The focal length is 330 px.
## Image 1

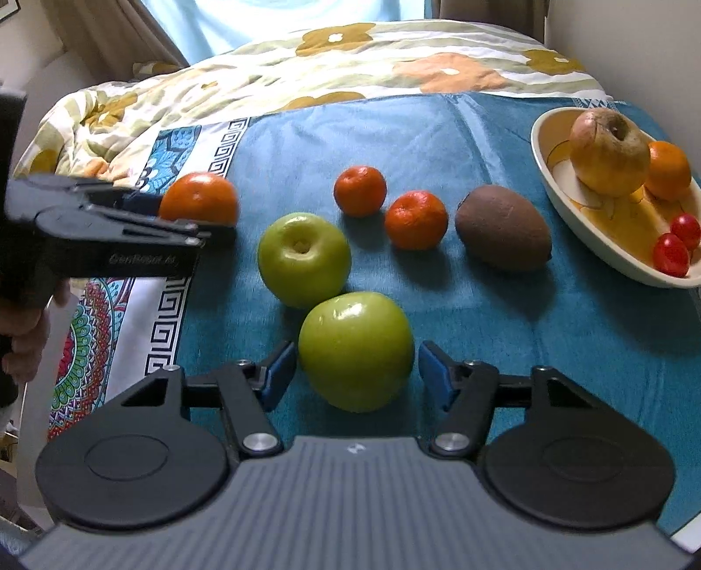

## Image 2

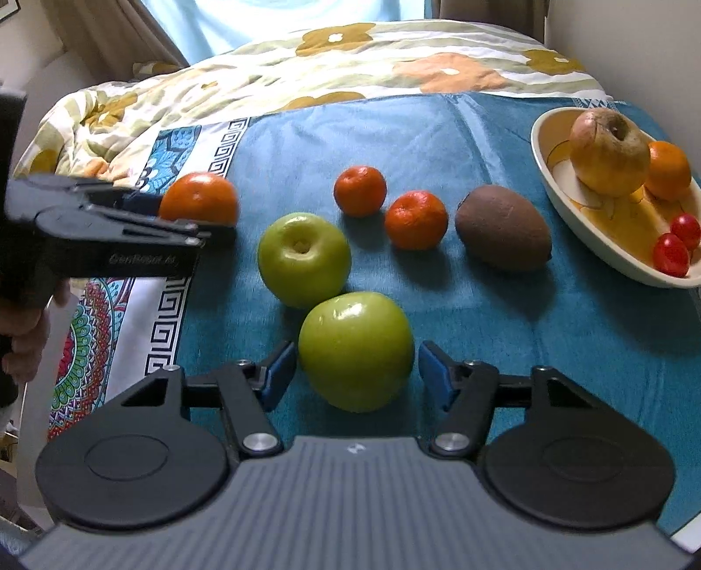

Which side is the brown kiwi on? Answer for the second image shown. right
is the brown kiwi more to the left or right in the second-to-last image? right
